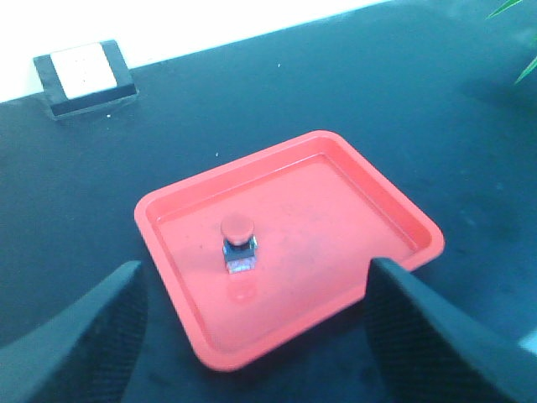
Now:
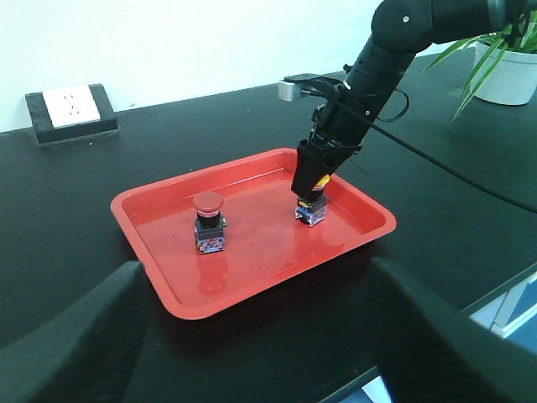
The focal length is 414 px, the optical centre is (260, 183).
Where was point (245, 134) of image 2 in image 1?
[276, 102]
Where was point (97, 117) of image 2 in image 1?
[113, 84]
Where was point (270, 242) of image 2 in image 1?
[303, 258]
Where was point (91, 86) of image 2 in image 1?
[103, 44]
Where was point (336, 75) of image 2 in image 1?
[377, 8]
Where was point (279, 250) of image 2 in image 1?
[313, 270]
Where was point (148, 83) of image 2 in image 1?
[166, 34]
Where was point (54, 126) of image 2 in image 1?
[68, 96]
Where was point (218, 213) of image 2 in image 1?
[248, 239]
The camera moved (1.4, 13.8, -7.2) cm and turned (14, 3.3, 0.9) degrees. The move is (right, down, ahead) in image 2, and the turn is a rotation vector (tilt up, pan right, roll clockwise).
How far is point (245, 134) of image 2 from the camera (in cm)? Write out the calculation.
Same point in image 1: (276, 102)
Lens distortion: small
Corrected for the turn = (276, 102) rotated by (-14, -3.3, -0.9) degrees = (251, 204)
Parallax in y = 204 - 134 = 70 px
Pixels from centre = 204 - 183 = 21 px
Depth = (focal length · move down - pixels from centre · move ahead) / parallax = (414 · 13.8 - 21 · (-7.2)) / 70 = (5713.2 - (-151.2)) / 70 = 5864.4 / 70 = 83.8 cm
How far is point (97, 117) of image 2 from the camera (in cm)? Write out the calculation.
Same point in image 1: (113, 84)
Lens distortion: small
Corrected for the turn = (113, 84) rotated by (-14, -3.3, -0.9) degrees = (89, 188)
Parallax in y = 188 - 117 = 71 px
Pixels from centre = 188 - 183 = 5 px
Depth = (focal length · move down - pixels from centre · move ahead) / parallax = (414 · 13.8 - 5 · (-7.2)) / 71 = (5713.2 - (-36)) / 71 = 5749.2 / 71 = 81.0 cm
